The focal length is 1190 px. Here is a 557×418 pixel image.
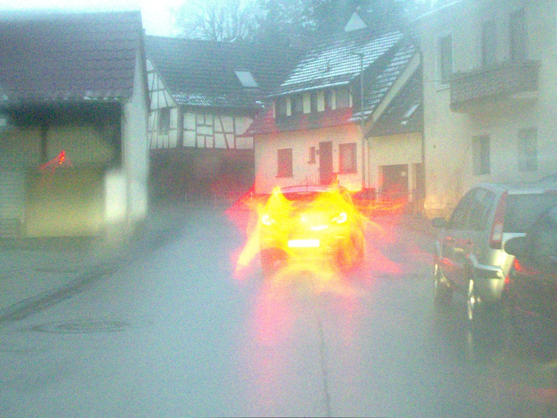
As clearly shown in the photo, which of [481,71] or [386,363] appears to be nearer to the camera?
[386,363]

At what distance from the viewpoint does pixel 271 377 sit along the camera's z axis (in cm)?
965

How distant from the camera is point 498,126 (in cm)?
3604

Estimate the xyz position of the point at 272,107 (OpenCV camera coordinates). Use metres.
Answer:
(-0.32, -5.43, 64.45)

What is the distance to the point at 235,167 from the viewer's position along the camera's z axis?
63133mm

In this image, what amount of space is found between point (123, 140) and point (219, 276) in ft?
38.0

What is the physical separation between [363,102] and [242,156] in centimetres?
1080

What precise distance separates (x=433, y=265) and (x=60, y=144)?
58.1 ft

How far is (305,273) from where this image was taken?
1976 cm

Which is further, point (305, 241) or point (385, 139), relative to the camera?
point (385, 139)

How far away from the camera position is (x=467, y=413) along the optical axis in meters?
8.11

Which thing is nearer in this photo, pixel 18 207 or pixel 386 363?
pixel 386 363

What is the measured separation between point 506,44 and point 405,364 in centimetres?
2702

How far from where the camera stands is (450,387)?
9045mm

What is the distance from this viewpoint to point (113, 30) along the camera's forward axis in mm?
30059

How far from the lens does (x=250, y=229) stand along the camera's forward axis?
1987 centimetres

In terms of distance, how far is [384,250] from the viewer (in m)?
19.7

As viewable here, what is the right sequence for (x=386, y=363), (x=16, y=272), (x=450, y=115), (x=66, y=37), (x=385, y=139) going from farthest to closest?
(x=385, y=139) → (x=450, y=115) → (x=66, y=37) → (x=16, y=272) → (x=386, y=363)

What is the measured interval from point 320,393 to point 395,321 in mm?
4288

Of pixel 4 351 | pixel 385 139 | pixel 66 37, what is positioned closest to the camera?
pixel 4 351

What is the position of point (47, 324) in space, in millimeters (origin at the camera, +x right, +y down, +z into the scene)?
(-2586, 1285, 13414)

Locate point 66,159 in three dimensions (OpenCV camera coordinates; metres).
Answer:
(-5.46, -1.27, 30.80)

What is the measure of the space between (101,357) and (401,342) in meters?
2.89
